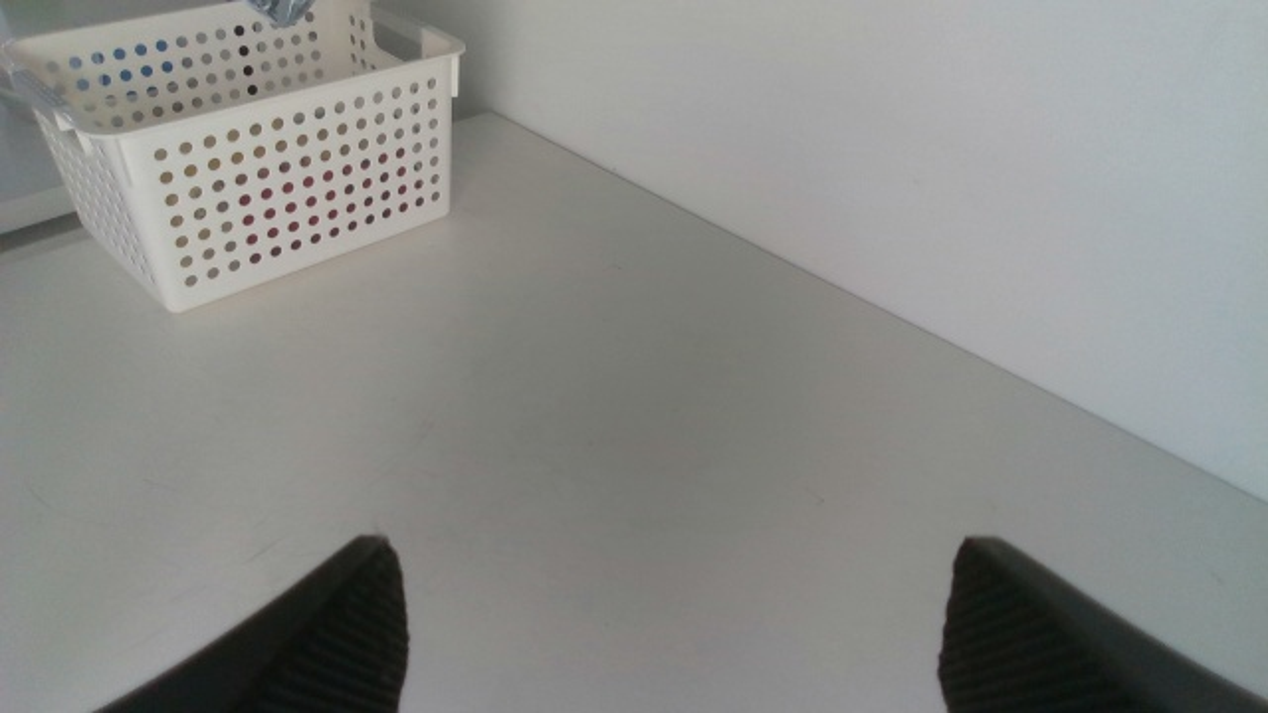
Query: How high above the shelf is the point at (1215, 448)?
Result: 0.6 inches.
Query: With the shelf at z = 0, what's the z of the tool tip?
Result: 10.9 inches.
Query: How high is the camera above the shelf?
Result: 14.8 inches.
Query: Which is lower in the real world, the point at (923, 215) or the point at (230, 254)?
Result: The point at (230, 254).
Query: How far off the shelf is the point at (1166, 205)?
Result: 6.0 inches.
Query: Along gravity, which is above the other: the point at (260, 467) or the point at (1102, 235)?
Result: The point at (1102, 235).
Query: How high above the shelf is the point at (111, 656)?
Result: 0.0 inches.
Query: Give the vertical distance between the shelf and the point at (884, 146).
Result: 4.9 inches.
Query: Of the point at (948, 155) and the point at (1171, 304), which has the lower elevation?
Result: The point at (1171, 304).
